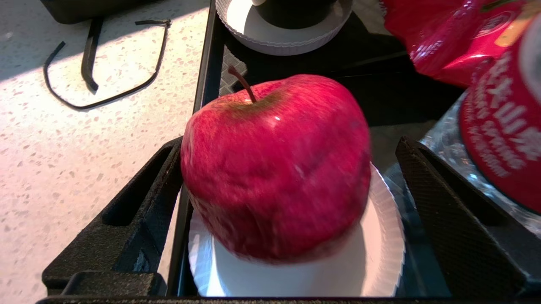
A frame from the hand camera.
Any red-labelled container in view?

yes

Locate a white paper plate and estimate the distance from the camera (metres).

x=376, y=262, 0.137 m

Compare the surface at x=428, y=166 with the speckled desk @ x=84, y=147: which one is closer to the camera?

the surface at x=428, y=166

